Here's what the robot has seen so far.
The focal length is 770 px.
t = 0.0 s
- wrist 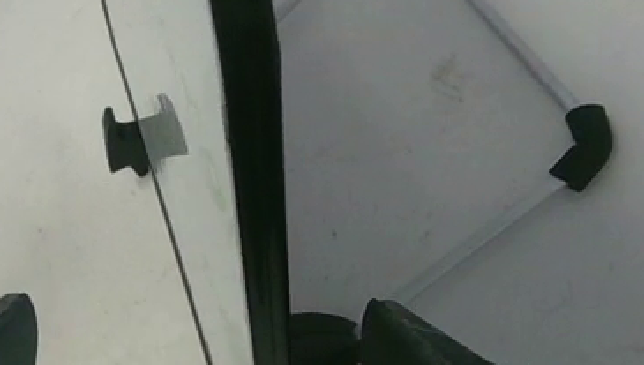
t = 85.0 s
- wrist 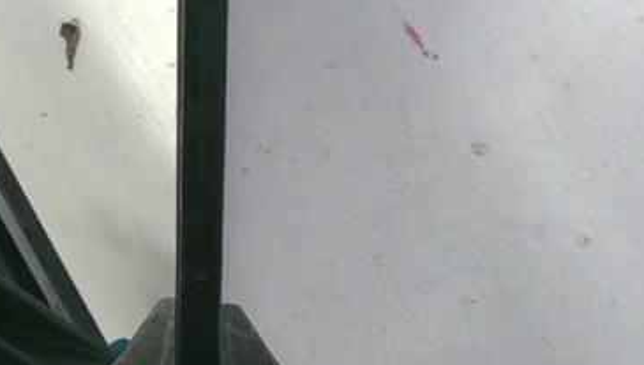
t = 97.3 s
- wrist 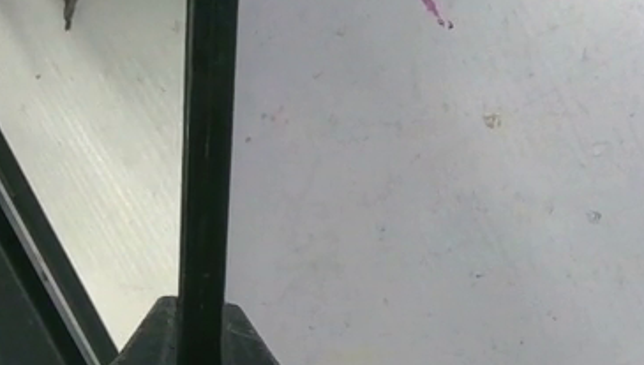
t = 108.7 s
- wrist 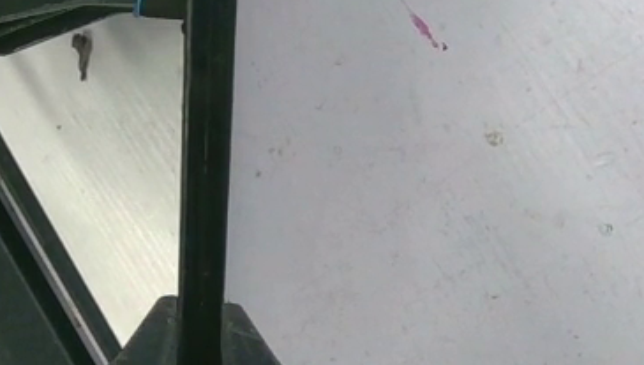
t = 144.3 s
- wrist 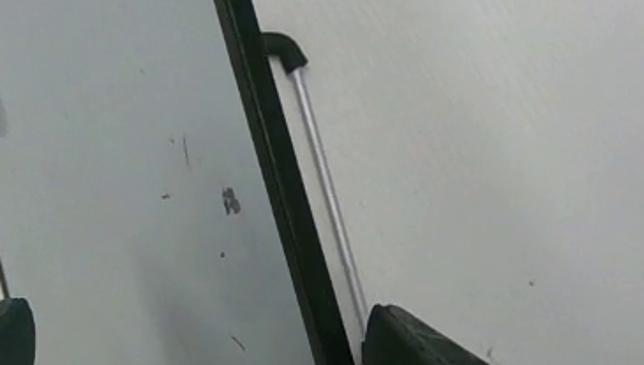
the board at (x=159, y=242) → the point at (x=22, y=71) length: 9.8 centimeters
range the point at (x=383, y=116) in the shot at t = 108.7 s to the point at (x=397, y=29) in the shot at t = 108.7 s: 3.0 centimeters
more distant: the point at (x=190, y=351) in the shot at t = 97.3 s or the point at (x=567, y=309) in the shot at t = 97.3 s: The point at (x=567, y=309) in the shot at t = 97.3 s
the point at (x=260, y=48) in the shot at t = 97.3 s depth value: 28.2 centimeters
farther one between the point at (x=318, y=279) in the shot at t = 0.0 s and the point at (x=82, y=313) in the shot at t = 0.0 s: The point at (x=82, y=313) in the shot at t = 0.0 s
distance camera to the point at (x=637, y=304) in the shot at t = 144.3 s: 34.2 centimeters
